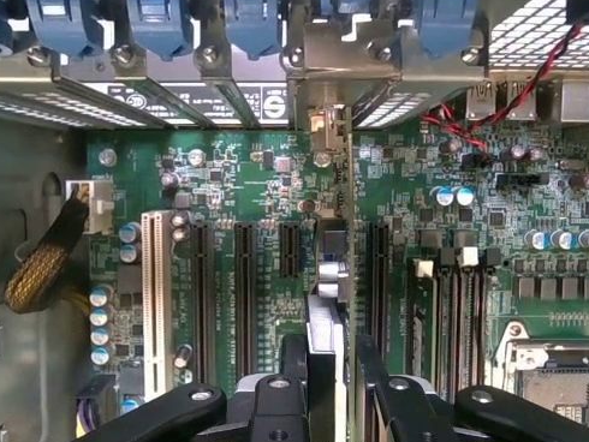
[INFO] the surface at (333, 114) depth (from camera): 0.164 m
[INFO] the surface at (509, 31) range from camera: 0.135 m
[INFO] the surface at (570, 97) z distance from camera: 0.191 m
[INFO] the surface at (418, 181) distance from viewpoint: 0.222 m
[INFO] distance to the surface at (453, 255) minus distance to the surface at (152, 422): 0.117 m
